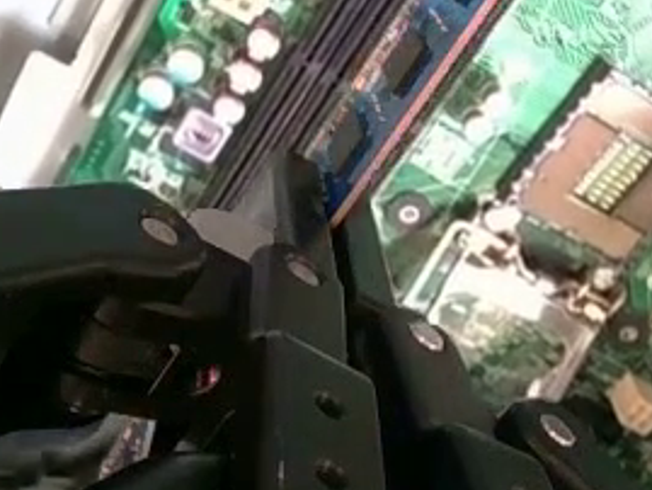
How much distance lies between the spot at pixel x=447, y=367 and the spot at pixel x=386, y=297, point to point (cm)? Round it. 2 cm
Distance to the spot at pixel x=616, y=362 exceeds distance to the spot at pixel x=224, y=236 by how much (cm)? Round it. 15 cm
Measure the straight-line distance from the spot at pixel x=614, y=340 to the spot at pixel x=224, y=236. [cm] Round it. 17 cm
Judging from the image, how far is the spot at pixel x=415, y=175 from the spot at pixel x=616, y=362 (cm)? Round it. 9 cm
How much distance separates the camera from the spot at pixel x=415, y=175 (cm)? Round it. 24 cm
depth from camera for the spot at pixel x=447, y=367
[cm] Round it. 12 cm
Would you say the spot at pixel x=478, y=64 is behind the spot at pixel x=386, y=297, depth-wise, from the camera's view? Write 1 for yes and 0 for no. 1
At what distance from the camera does the spot at pixel x=614, y=340 appear (cm)? Round it. 27 cm
